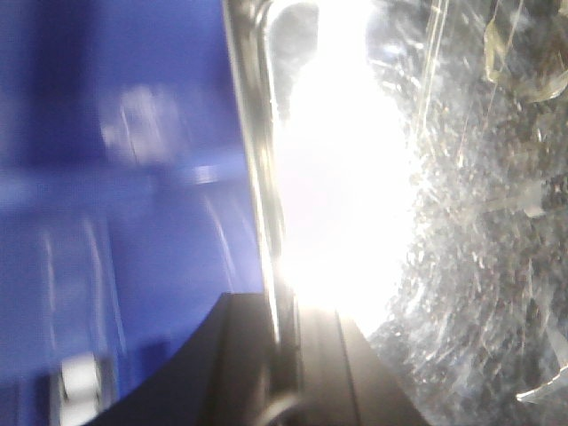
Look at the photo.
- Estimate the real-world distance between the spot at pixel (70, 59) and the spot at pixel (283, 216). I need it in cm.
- 42.5 centimeters
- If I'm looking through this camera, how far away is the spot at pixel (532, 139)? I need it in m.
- 0.209 meters
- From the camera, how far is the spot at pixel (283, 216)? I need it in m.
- 0.122 meters
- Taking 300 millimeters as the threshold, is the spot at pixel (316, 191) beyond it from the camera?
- No
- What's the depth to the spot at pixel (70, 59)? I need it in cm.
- 45.9 centimeters
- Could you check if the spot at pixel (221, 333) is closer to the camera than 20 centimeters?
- Yes
